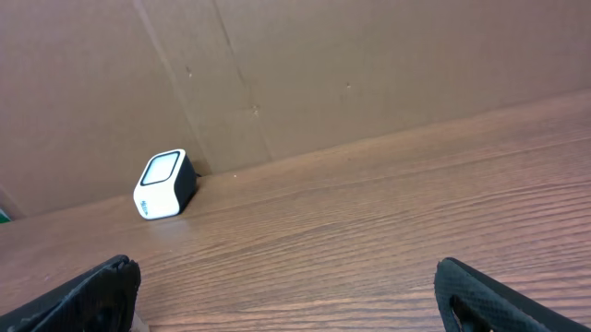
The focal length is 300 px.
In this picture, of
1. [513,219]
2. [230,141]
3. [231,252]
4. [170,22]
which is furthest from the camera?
[230,141]

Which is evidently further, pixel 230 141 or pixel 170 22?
pixel 230 141

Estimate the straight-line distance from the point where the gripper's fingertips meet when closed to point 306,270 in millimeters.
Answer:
266

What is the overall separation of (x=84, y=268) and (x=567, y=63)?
0.892 m

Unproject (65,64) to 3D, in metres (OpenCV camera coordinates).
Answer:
(-0.471, -0.209, 0.613)

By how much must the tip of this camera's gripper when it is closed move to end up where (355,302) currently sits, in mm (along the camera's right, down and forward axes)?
(61, 99, 197)

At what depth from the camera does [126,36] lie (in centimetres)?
57.3

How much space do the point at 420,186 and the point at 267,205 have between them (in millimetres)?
240

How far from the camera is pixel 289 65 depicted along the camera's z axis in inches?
22.28

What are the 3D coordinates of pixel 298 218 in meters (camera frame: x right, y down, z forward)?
(0.009, 0.079, 0.443)

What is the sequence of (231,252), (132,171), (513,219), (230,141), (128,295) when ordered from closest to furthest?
(128,295), (513,219), (231,252), (230,141), (132,171)

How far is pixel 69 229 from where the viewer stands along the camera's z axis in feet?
2.166

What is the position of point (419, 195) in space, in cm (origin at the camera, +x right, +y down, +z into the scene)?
(17.2, 4.2, 40.4)

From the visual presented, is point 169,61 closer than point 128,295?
No

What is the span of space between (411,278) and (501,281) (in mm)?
76

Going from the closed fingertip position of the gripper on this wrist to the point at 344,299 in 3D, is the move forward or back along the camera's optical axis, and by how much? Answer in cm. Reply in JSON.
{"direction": "forward", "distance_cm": 20.2}

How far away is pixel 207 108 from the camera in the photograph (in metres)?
0.625

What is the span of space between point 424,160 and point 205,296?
1.232 feet

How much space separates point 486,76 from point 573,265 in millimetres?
387

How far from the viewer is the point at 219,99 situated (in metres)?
0.613

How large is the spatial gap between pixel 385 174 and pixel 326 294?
234 millimetres

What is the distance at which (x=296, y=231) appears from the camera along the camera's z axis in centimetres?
41.7

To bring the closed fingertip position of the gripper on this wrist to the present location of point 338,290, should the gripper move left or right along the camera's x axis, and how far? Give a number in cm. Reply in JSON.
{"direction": "right", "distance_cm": 4.7}

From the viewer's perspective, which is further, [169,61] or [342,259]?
[169,61]

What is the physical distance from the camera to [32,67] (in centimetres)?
62.7

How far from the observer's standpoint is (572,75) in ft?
1.711

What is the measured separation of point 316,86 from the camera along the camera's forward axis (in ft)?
1.900
